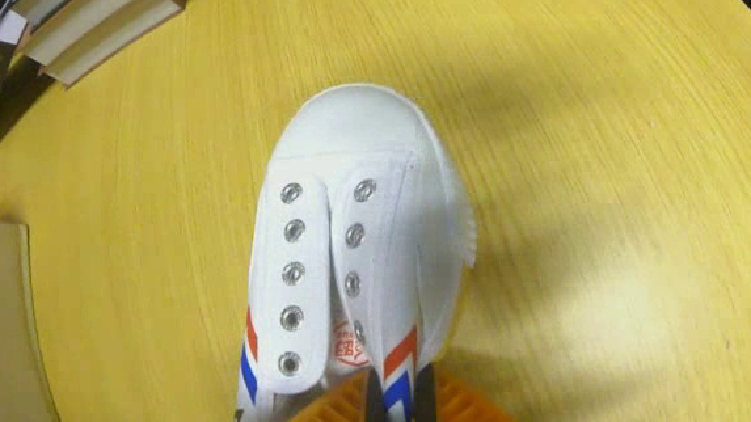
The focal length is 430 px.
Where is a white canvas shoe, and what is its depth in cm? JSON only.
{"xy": [362, 253], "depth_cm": 14.8}
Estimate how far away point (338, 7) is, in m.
0.262
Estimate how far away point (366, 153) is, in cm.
16.3
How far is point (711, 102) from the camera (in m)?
0.184
